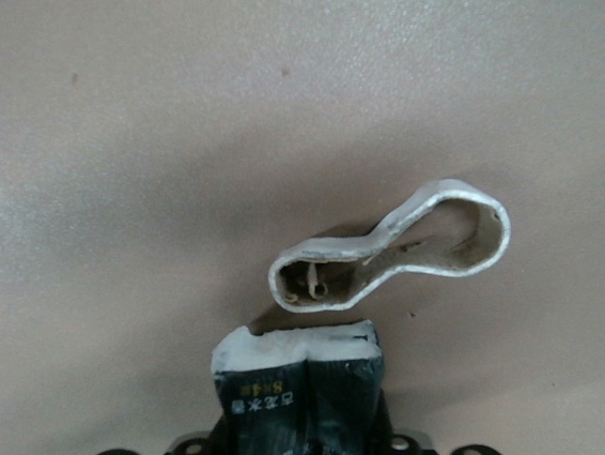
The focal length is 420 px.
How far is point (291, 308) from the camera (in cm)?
12.1
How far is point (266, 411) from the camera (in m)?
0.11
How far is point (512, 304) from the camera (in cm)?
14.0
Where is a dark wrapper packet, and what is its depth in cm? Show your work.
Position in the image: (303, 391)
Opposite edges: (228, 423), (373, 416)
Size in the image = √((373 - 228)² + (423 - 416)²) = 145 px
Actual size ≈ 4.2 cm
Depth = focal length × actual size / size in the image = 420 × 4.2 / 145 = 12.2 cm
